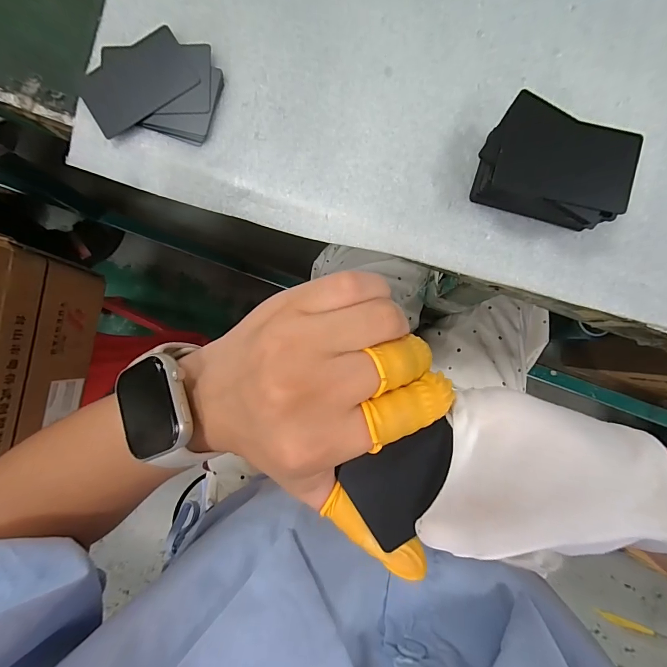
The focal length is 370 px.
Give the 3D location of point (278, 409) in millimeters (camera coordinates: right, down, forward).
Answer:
(-19, 26, 127)

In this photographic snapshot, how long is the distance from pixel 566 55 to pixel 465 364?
0.296 m

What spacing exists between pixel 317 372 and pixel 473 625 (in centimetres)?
16.5

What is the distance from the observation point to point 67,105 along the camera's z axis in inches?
11.28

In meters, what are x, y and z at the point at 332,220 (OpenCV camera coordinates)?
(-0.001, -0.085, 0.277)

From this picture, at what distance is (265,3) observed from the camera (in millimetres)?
279

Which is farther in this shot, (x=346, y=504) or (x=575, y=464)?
(x=346, y=504)

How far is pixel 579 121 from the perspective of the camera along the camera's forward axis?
0.239 m

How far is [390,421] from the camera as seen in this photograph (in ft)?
0.439

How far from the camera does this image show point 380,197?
27.0cm

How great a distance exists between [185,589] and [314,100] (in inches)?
12.68

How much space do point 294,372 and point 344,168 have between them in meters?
0.204

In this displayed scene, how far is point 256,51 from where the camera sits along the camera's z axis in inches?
10.92

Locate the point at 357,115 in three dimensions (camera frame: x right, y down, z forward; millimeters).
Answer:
(18, -165, 277)

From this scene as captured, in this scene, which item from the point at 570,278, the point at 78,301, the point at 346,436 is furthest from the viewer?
the point at 78,301

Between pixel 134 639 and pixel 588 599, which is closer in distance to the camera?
pixel 134 639

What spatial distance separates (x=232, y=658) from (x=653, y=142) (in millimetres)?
403

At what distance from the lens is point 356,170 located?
0.904ft

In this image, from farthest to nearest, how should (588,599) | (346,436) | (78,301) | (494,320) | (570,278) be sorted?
(588,599), (78,301), (494,320), (570,278), (346,436)

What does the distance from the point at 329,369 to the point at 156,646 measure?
142 millimetres

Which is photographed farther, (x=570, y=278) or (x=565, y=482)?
(x=570, y=278)

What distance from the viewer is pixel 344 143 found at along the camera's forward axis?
27.8 cm

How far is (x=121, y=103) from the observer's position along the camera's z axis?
27.8 centimetres
